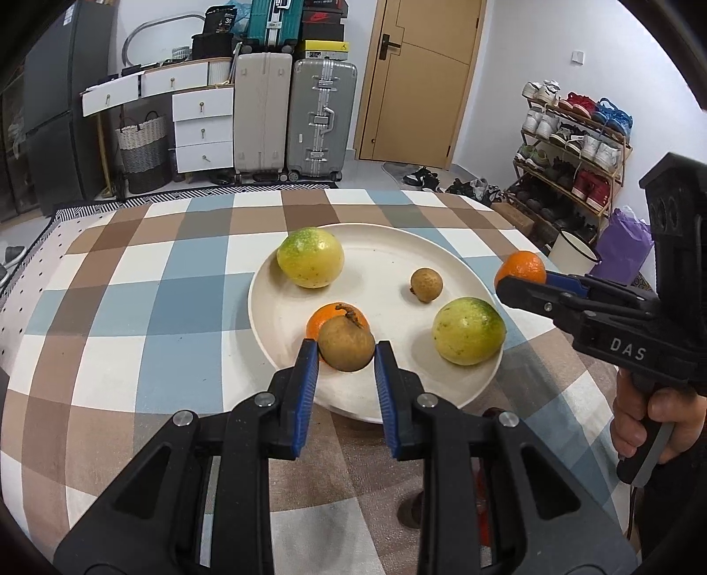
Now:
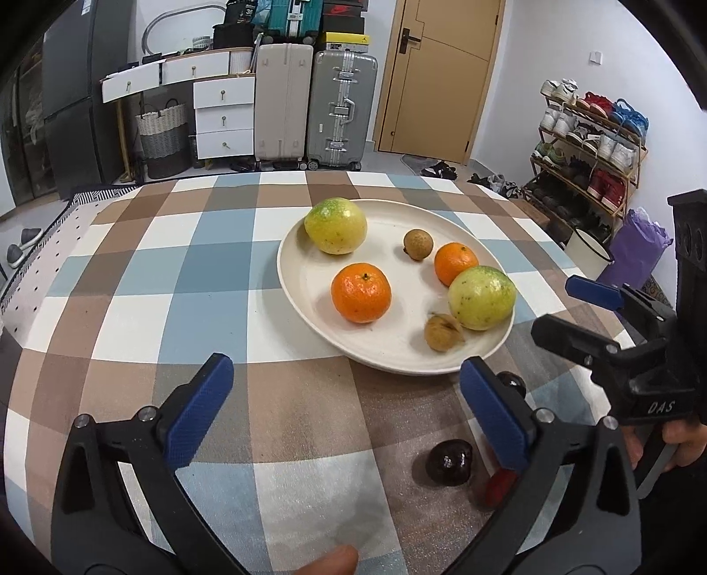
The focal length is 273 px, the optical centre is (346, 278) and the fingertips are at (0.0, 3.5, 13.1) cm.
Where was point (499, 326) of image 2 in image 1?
[488, 361]
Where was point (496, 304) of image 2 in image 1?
[483, 338]
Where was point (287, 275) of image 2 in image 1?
[259, 315]
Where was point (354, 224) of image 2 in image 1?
[329, 256]
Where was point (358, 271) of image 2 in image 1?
[332, 312]
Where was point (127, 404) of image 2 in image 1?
[109, 454]
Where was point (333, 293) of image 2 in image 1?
[308, 335]
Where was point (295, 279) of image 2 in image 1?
[268, 319]
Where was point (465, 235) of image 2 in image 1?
[448, 257]
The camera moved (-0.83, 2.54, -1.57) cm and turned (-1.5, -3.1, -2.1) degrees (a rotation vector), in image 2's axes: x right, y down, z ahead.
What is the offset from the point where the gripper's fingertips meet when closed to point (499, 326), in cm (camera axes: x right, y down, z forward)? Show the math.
Match in image 1: (488, 361)
Lens distortion: too large to triangulate
Depth by eye ≈ 21.0 cm
Right of the camera ≈ 13.4 cm
Down from the camera ≈ 4.3 cm
Offset = (right, down, depth) − fingertips = (13.4, 4.3, 21.0) − (0.0, 3.5, 13.1) = (13.4, 0.8, 7.9) cm
Would the fingertips close on that exact spot? no
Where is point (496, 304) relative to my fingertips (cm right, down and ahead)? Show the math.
Match in image 1: (483, 338)
Lens distortion: too large to triangulate
Depth by eye ≈ 19.8 cm
Right of the camera ≈ 12.3 cm
Down from the camera ≈ 2.2 cm
Offset = (right, down, depth) − fingertips = (12.3, 2.2, 19.8) − (0.0, 3.5, 13.1) = (12.3, -1.3, 6.7) cm
Would the fingertips close on that exact spot? no
